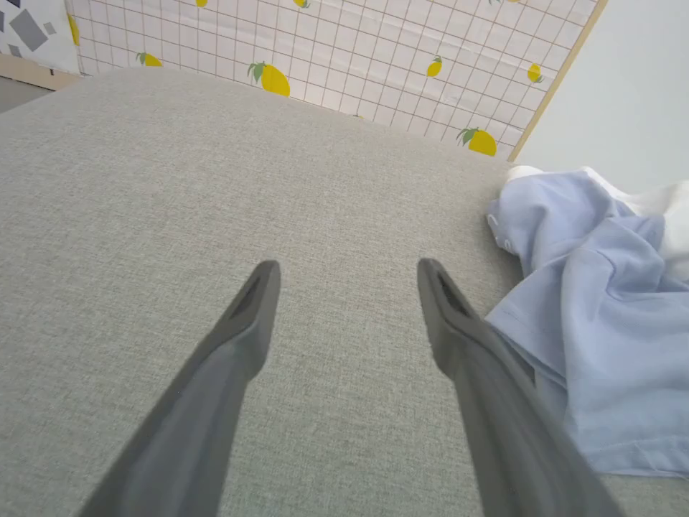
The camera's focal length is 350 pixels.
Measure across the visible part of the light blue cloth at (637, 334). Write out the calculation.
True size ≈ 15.3 cm
Endpoints: (629, 473), (645, 217)
Apparent size = √((645 − 629)² + (473 − 217)²) = 256 px
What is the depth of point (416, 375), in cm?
19.0
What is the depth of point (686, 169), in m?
0.933
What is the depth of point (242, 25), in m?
0.851
